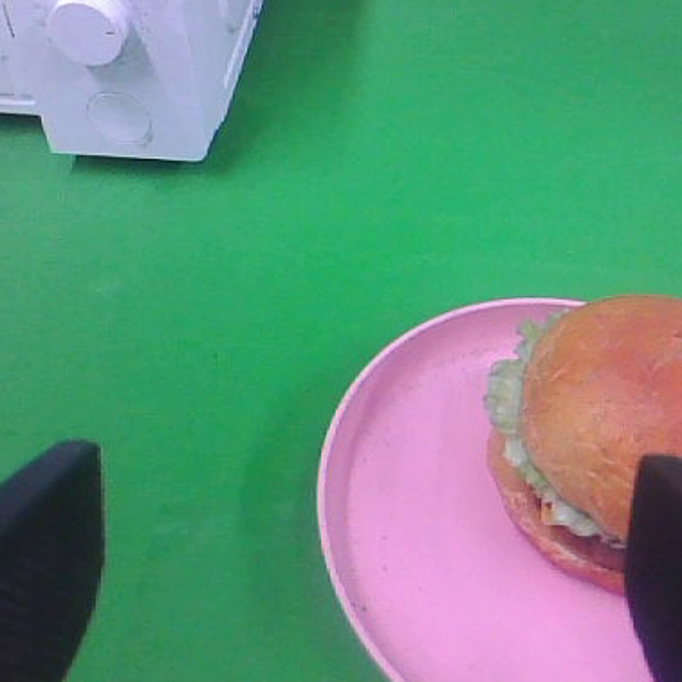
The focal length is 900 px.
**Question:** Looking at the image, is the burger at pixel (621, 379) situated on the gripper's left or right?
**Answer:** Right

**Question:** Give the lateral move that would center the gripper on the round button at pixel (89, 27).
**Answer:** Left: 5.2 inches

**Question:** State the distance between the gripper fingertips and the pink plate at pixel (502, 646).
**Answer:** About 9.6 inches

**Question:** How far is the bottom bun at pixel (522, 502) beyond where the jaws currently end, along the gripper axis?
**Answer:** About 7.5 inches

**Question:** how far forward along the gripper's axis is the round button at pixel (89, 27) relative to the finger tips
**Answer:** About 14.0 inches

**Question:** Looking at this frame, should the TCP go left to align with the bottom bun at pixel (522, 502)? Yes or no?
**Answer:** No

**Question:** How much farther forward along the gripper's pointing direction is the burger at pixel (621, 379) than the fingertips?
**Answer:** About 6.7 inches

